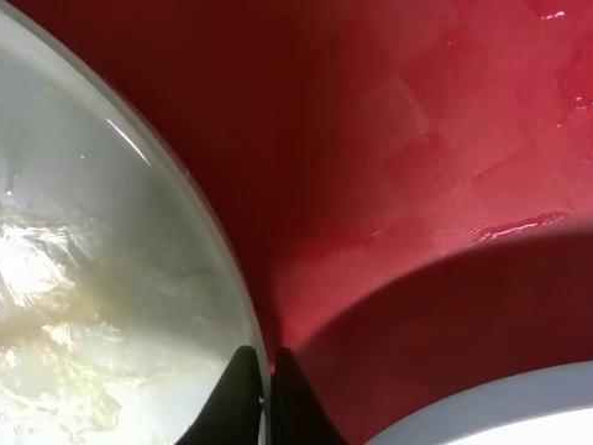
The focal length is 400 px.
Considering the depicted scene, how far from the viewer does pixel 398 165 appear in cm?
8.2

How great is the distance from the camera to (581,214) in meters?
0.08

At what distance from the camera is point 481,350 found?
0.09 metres

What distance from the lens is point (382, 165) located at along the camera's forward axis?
82mm

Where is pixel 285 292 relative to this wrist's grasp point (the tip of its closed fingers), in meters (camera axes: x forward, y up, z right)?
(0.000, 0.018, 0.005)

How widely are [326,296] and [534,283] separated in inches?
1.70

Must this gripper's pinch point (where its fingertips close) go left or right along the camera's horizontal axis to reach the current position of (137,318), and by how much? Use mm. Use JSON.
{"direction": "left", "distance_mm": 35}

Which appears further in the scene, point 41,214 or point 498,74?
point 41,214

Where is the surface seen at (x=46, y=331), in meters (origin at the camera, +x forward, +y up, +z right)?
(0.111, -0.032, -0.073)

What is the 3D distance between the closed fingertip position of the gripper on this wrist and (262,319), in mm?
11

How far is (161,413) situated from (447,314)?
0.08 m

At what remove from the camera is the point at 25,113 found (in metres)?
0.09

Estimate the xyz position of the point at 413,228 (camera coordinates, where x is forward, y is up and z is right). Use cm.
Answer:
(8.6, -0.1, 2.4)

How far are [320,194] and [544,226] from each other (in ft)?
0.15

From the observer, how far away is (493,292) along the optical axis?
3.46 inches

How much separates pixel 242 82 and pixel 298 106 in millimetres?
12

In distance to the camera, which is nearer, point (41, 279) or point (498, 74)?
point (498, 74)

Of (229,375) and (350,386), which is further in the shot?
(350,386)

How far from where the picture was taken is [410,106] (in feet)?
0.26

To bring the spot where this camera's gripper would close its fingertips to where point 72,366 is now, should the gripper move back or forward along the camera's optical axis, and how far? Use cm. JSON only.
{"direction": "forward", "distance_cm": 1.9}

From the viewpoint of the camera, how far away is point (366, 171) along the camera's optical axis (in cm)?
8.3

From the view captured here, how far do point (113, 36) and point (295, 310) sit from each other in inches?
2.86

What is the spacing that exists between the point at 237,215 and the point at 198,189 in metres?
0.01

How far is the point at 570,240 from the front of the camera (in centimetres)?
8.2

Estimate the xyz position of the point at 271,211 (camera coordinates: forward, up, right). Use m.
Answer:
(0.089, 0.002, -0.006)
